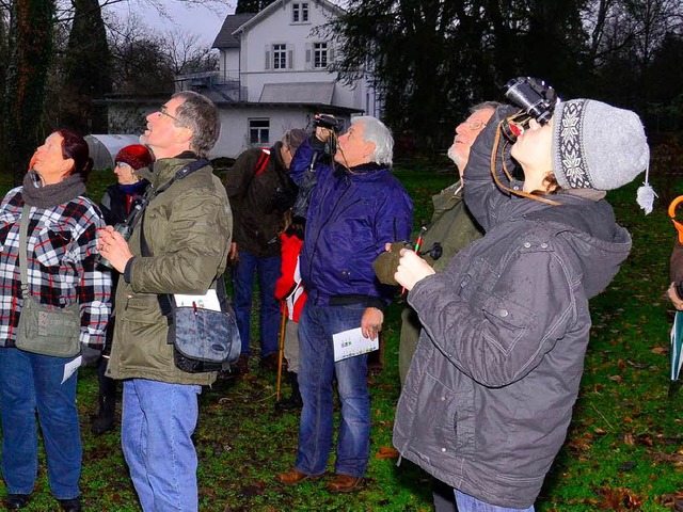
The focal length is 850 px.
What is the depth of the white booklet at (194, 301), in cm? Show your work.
Endpoints: (175, 306), (218, 299)
Actual size ≈ 19.5 cm
Size in the image = √((218 − 175)² + (306 − 299)²) = 44 px
Distance from the camera = focal length × actual size / size in the image = 850 × 19.5 / 44 = 376.7 cm
